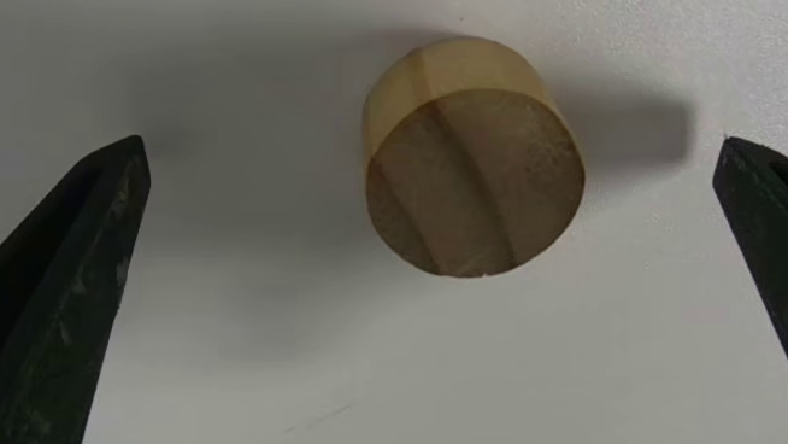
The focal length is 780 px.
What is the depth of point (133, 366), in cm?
15.5
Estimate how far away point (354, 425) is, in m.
0.165
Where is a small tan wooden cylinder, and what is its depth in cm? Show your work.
Pixel: (476, 174)
Edge pixels: (405, 55), (518, 264)
Apparent size = √((518 − 405)² + (264 − 55)²) = 238 px
Physical size ≈ 3.7 cm
Distance = focal length × physical size / apparent size = 780 × 3.7 / 238 = 12.1 cm
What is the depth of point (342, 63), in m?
0.125
